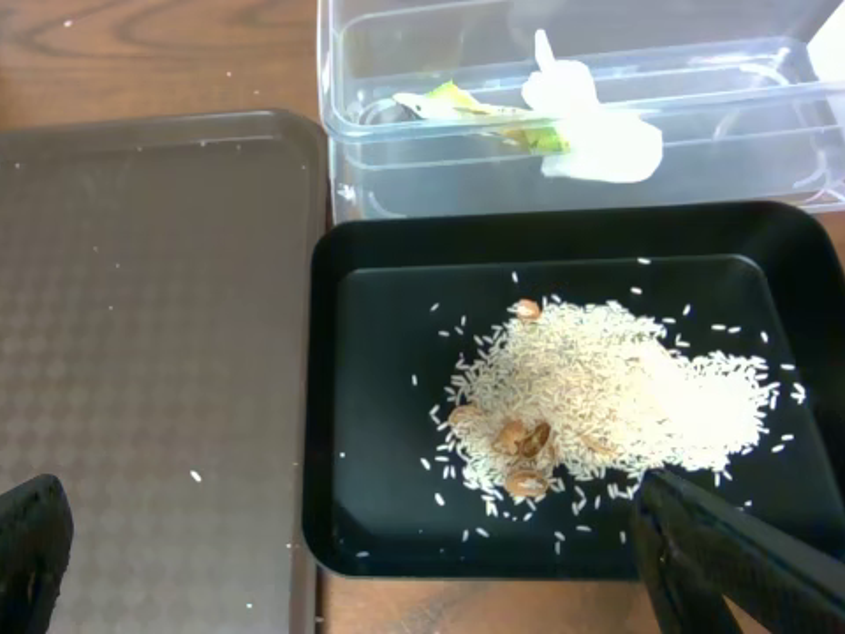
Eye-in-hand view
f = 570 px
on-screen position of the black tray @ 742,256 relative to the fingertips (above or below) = above
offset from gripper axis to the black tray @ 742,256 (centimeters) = right: 23.6, down: 3.6
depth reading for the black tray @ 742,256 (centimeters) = 33.4
